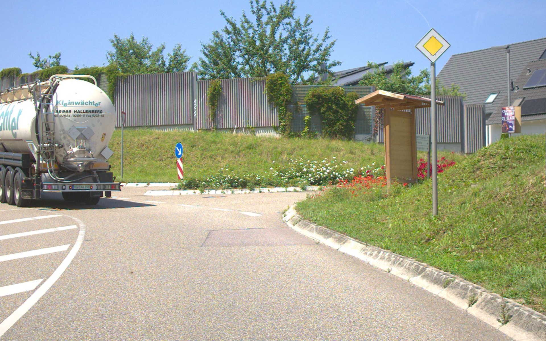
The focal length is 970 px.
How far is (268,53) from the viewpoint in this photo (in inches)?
2262

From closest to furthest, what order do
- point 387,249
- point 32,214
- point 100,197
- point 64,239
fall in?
point 387,249, point 64,239, point 32,214, point 100,197

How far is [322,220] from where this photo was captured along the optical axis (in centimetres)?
1816

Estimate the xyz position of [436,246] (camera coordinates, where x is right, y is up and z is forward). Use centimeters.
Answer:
(224, -107, 1319)

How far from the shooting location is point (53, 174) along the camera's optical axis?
27589 mm

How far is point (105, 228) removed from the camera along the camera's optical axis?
19615mm

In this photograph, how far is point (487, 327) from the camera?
8.30 meters

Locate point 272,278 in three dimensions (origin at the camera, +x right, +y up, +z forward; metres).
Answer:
(0.02, -1.35, 11.89)

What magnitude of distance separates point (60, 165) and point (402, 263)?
17.4 m

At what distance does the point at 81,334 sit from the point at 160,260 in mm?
5733

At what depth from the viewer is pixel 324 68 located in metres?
57.7

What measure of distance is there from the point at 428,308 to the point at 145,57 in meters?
56.1

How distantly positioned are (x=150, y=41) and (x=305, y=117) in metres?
15.3

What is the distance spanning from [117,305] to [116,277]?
228 centimetres

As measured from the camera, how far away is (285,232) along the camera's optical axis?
1818cm

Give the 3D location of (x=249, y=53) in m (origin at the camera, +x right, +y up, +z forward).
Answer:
(-1.24, 6.43, 55.56)

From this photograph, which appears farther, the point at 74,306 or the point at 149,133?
the point at 149,133

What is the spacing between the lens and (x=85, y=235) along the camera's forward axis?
1811cm

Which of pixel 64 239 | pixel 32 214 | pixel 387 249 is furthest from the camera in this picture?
pixel 32 214

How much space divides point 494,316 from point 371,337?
48.9 inches

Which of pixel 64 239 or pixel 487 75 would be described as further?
pixel 487 75

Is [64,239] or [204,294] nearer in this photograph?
[204,294]

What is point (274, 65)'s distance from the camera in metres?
58.1
